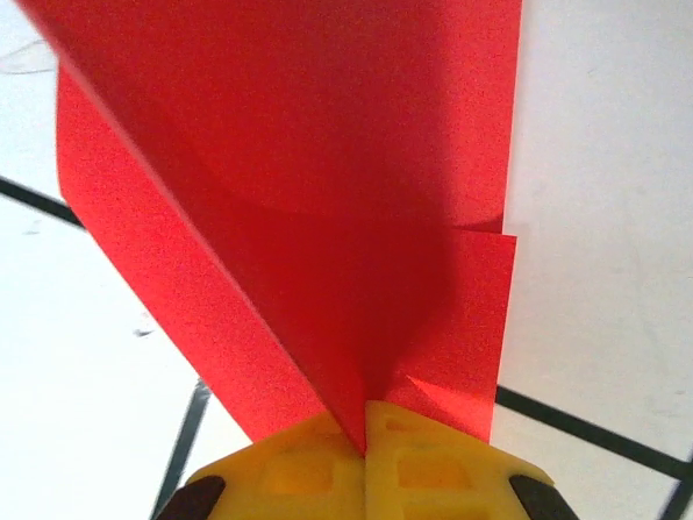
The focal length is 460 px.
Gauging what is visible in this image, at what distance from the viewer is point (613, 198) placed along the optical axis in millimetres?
87

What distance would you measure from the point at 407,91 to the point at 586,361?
0.209 feet

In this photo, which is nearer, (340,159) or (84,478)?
(340,159)

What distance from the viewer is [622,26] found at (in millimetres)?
85

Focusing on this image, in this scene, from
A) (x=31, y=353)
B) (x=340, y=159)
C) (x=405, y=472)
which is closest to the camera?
(x=405, y=472)

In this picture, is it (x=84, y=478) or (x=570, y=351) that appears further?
(x=84, y=478)

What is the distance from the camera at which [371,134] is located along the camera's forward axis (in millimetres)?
88

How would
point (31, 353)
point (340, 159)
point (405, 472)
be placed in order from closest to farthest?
1. point (405, 472)
2. point (340, 159)
3. point (31, 353)

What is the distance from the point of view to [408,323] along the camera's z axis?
90 mm

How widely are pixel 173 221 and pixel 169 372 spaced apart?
0.04 metres

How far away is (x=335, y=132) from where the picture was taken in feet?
0.29

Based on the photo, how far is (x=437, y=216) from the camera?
8.8cm

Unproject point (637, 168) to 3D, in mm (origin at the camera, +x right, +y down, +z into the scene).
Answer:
(56, -18, 86)

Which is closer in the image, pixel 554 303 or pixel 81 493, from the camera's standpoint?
pixel 554 303

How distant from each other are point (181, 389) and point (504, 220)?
0.263 ft

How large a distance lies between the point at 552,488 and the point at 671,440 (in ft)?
0.15

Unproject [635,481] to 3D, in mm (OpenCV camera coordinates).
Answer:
(58, 45, 91)

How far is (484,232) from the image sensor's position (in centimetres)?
8.8

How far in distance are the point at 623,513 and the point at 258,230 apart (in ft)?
0.31

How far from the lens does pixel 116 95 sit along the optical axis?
0.10 m

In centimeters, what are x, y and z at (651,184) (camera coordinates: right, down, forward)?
(5.8, -1.4, 8.6)

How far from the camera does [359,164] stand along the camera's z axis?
89 millimetres

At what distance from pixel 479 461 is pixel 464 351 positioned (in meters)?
0.03
